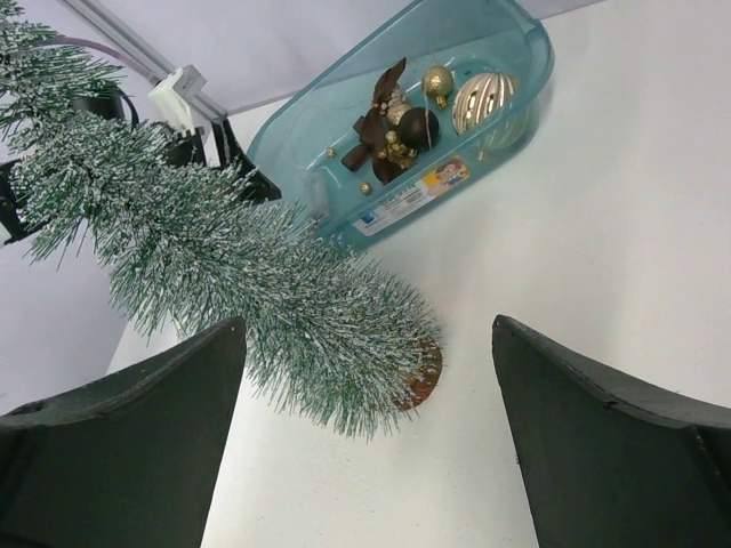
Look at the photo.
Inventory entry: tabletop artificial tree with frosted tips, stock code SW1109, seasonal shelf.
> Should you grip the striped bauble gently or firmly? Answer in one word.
Gently
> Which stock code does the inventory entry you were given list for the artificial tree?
The stock code listed for the artificial tree is SW1109.
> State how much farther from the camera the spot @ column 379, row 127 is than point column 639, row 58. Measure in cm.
11.2 cm
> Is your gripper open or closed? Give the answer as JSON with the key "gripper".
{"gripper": "open"}
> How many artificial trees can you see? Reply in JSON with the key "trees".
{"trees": 1}
